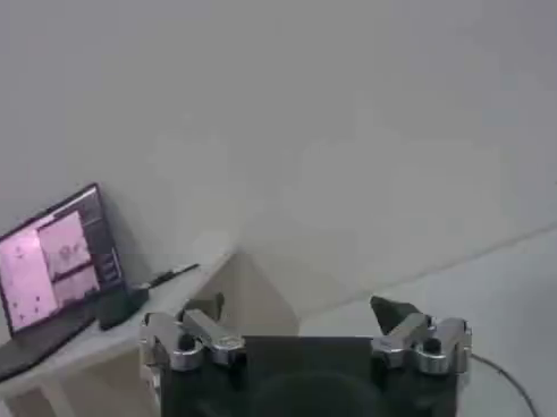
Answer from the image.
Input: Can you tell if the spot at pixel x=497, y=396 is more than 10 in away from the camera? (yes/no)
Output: yes
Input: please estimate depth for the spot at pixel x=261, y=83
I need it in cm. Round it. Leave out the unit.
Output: 68
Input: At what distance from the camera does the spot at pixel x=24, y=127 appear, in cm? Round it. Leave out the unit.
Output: 82
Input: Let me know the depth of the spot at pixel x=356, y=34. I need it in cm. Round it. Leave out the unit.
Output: 62
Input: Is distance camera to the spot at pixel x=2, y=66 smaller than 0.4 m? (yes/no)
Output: no
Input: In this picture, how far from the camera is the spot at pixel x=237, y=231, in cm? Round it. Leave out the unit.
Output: 77
